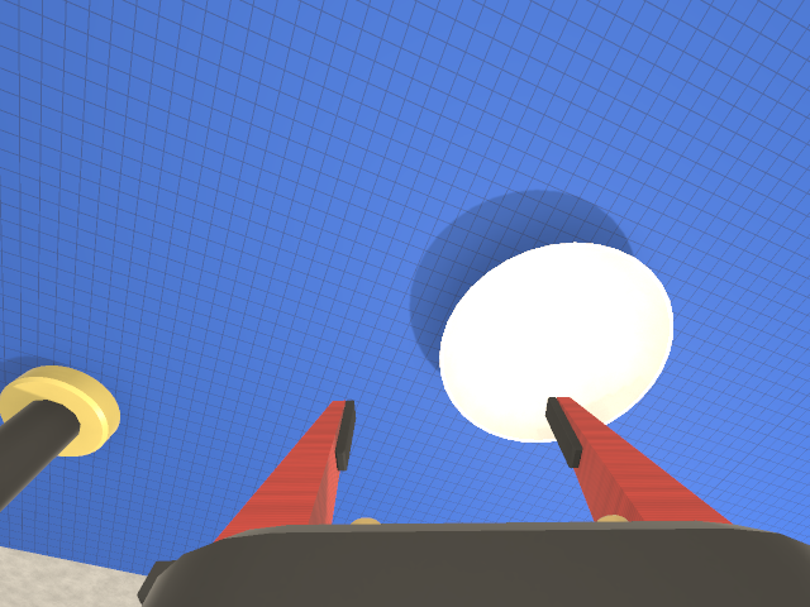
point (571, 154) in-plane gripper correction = Right: 0.104 m / up: 0.049 m
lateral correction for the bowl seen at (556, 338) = Right
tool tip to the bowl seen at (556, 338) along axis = 0.209 m
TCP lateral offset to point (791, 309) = Right: 0.315 m
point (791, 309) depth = 0.336 m
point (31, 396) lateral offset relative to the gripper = Left: 0.332 m
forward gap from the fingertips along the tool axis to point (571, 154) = 0.214 m
